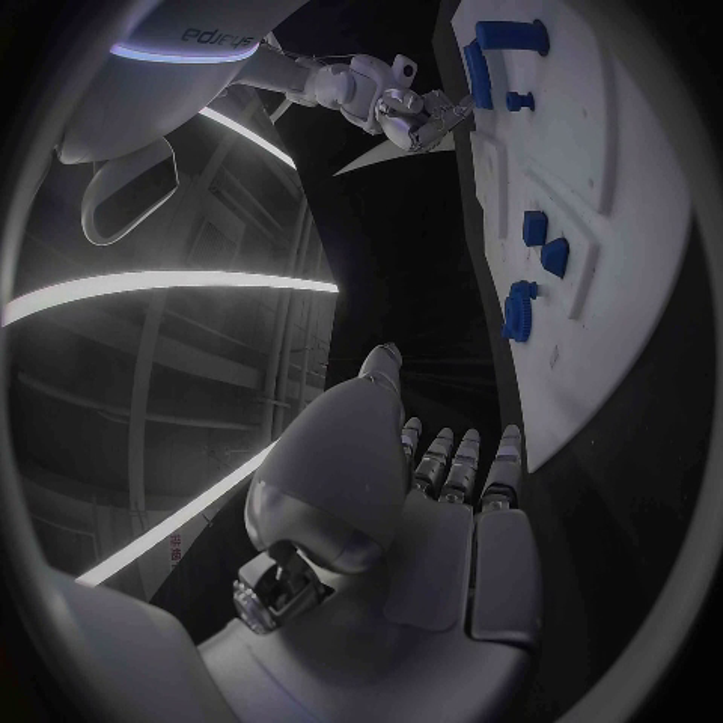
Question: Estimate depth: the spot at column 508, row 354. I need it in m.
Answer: 0.289 metres

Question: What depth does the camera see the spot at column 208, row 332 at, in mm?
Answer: 1913 millimetres

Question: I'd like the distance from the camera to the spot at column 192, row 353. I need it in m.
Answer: 1.586 metres

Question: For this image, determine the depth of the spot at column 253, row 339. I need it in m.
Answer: 2.535 metres

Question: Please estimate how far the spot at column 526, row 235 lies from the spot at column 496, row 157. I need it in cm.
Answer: 12.2 centimetres

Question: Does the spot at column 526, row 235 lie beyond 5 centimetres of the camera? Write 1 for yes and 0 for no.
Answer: 1

